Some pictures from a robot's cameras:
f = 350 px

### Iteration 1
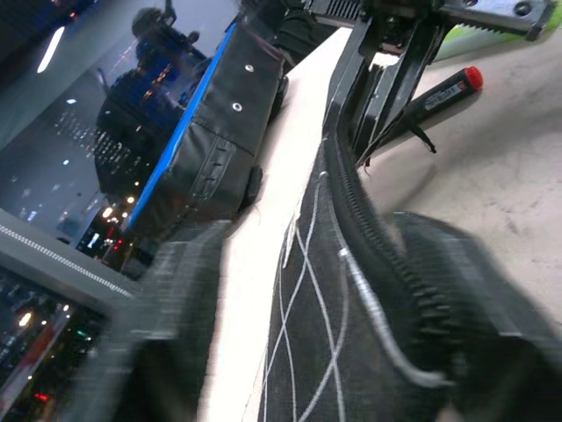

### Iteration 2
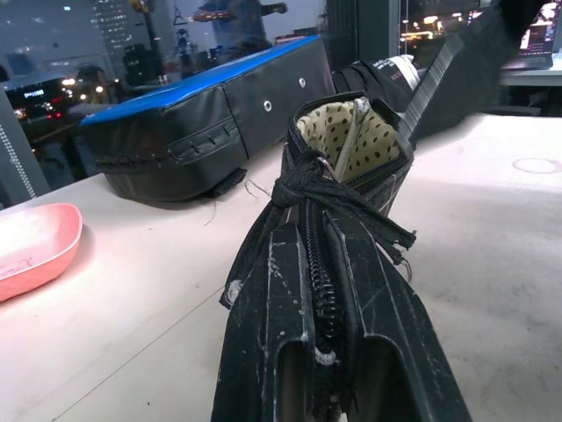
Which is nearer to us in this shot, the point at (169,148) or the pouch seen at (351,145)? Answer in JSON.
{"value": "pouch seen at (351,145)"}

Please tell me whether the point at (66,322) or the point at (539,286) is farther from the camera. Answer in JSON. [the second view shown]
{"value": "point at (66,322)"}

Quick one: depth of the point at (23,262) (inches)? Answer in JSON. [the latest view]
{"value_in": 12.8}

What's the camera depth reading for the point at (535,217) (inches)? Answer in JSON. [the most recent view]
{"value_in": 11.3}

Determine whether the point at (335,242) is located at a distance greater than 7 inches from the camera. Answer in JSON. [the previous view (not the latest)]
{"value": false}

